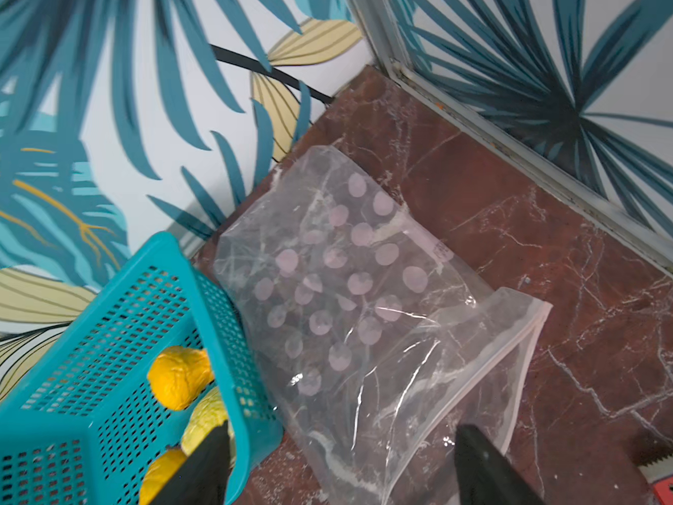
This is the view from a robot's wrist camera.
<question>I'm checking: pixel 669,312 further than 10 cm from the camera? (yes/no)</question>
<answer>Yes.</answer>
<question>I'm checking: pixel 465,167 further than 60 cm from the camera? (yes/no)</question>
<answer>No.</answer>
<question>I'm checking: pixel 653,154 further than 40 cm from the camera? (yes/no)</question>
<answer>No.</answer>
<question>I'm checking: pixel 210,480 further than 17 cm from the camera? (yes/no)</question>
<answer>No.</answer>
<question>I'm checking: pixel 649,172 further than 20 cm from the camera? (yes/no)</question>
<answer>Yes.</answer>
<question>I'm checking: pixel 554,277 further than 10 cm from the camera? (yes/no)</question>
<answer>Yes.</answer>
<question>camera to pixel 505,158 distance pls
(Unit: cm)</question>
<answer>33.3 cm.</answer>
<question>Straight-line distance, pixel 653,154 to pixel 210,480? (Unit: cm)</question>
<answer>31.7 cm.</answer>
